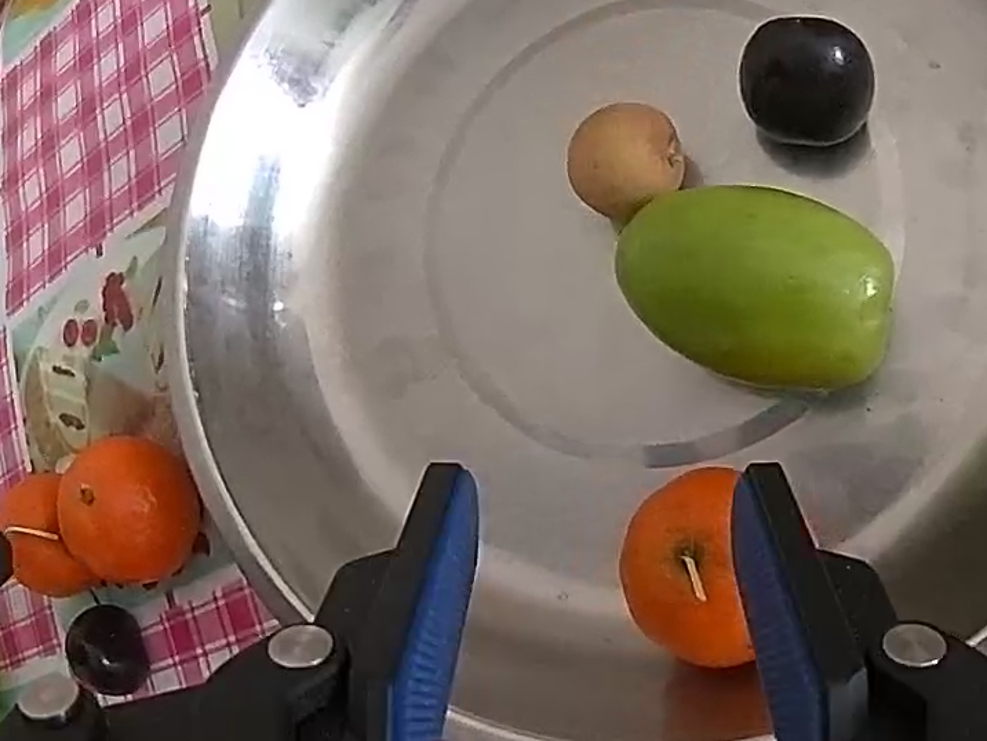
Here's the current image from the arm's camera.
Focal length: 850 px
If one arm comes in from the left edge of the photo and another from the right, which arm is nearer to the dark fruit near 804,66, right or left?
right
If a hand at the photo's centre retreats from the dark fruit near 804,66, does it go left or right?
left
